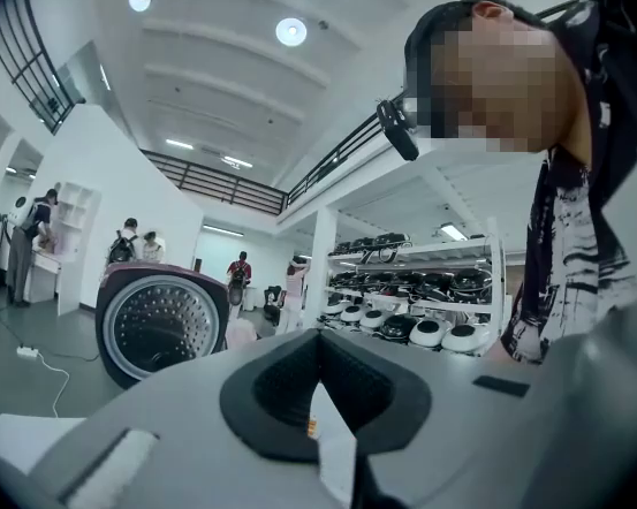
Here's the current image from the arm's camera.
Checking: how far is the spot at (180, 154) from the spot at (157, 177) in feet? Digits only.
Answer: 20.1
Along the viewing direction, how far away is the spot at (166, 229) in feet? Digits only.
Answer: 7.3
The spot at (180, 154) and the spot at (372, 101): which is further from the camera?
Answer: spot at (180, 154)
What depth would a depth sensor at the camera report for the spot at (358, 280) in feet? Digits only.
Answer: 6.5
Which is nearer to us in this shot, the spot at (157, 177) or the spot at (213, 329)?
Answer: spot at (213, 329)
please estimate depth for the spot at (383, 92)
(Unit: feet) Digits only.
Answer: 9.5
